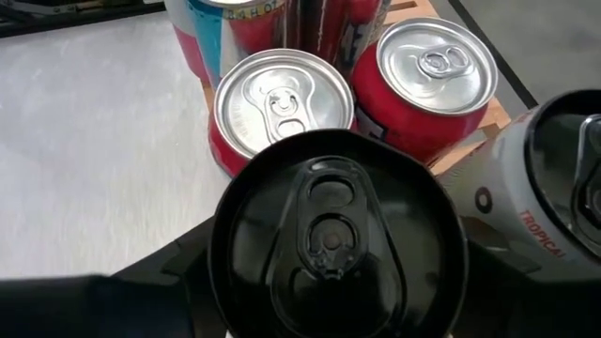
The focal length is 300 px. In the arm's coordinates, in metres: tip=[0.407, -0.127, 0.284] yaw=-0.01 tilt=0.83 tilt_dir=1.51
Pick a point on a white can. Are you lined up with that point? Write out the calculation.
White can: pixel (554, 197)
Where the gripper would land if it went straight down: (329, 220)
Gap right in the image ≈ 0.055 m
Gap up in the image ≈ -0.003 m
Image right, in the arm's axes = (cos(yaw), sin(yaw)) = (cos(-0.01), sin(-0.01)) = (1.000, -0.010)
Image up, in the arm's axes = (-sin(yaw), cos(yaw)) = (0.010, 1.000)
Move = gap right · image right + gap up · image up = 0.055 · (1.000, -0.010) + (-0.003) · (0.010, 1.000) = (0.055, -0.004) m
Goal = tip + move = (0.407, -0.127) + (0.055, -0.004) = (0.462, -0.131) m
Distance to move = √(0.055² + (-0.004)²) = 0.055 m
Lined up (within 0.02 m)? 0.055 ≥ 0.02, so no
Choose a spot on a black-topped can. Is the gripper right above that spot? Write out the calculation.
Black-topped can: pixel (336, 235)
Where the gripper would land if it went straight down: (329, 220)
Gap right in the image ≈ -0.004 m
Gap up in the image ≈ -0.014 m
Image right, in the arm's axes = (cos(yaw), sin(yaw)) = (cos(-0.01), sin(-0.01)) = (1.000, -0.010)
Image up, in the arm's axes = (-sin(yaw), cos(yaw)) = (0.010, 1.000)
Move = gap right · image right + gap up · image up = -0.004 · (1.000, -0.010) + (-0.014) · (0.010, 1.000) = (-0.004, -0.014) m
Goal = tip + move = (0.407, -0.127) + (-0.004, -0.014) = (0.403, -0.141) m
Distance to move = √((-0.004)² + (-0.014)²) = 0.015 m
Lined up (within 0.02 m)? 0.015 < 0.02, so yes
